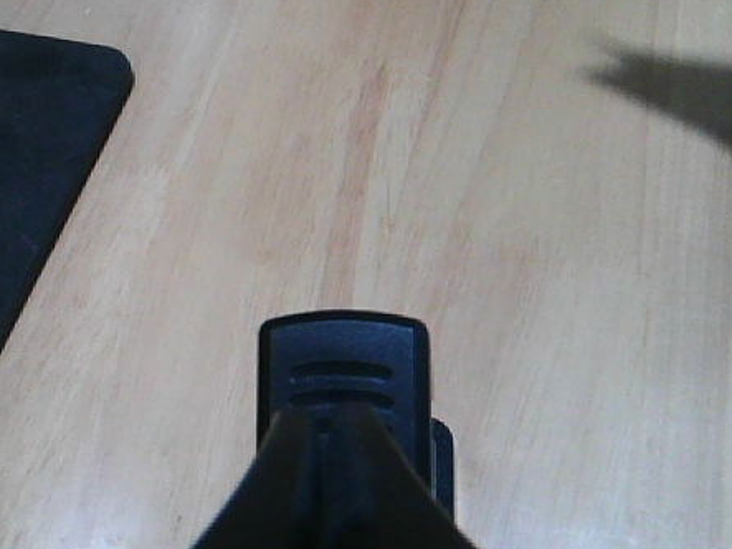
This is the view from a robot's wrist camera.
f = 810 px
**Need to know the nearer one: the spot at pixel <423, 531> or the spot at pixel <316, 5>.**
The spot at pixel <423, 531>

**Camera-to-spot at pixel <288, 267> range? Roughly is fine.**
26 cm

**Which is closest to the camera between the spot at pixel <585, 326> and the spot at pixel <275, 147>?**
The spot at pixel <585, 326>

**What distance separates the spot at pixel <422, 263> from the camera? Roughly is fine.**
26 cm

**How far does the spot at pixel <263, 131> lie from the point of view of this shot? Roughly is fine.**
29 cm

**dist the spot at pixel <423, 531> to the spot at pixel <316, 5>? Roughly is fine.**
28 cm

